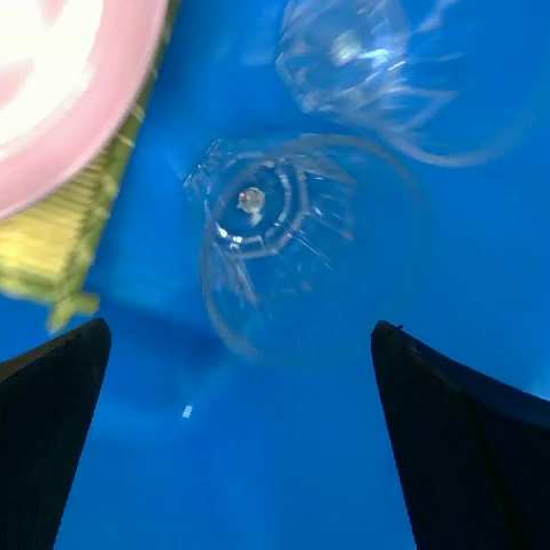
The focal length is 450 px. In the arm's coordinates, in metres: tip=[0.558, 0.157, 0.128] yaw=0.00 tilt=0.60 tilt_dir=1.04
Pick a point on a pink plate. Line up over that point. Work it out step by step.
Pink plate: at (6, 91)
Spot straight below the gripper: (184, 243)
Gap right in the image ~ -0.069 m
Gap up in the image ~ 0.075 m
Image right, in the arm's axes = (cos(yaw), sin(yaw)) = (cos(0.00), sin(0.00)) = (1.000, 0.000)
Image up, in the arm's axes = (-sin(yaw), cos(yaw)) = (0.000, 1.000)
Move = gap right * image right + gap up * image up = -0.069 * (1.000, 0.000) + 0.075 * (0.000, 1.000) = (-0.069, 0.075) m
Goal = tip + move = (0.558, 0.157) + (-0.069, 0.075) = (0.489, 0.232) m
Distance to move = sqrt((-0.069)**2 + 0.075**2) = 0.102 m
Already lined up (within 0.02 m)? 0.102 >= 0.02, so no
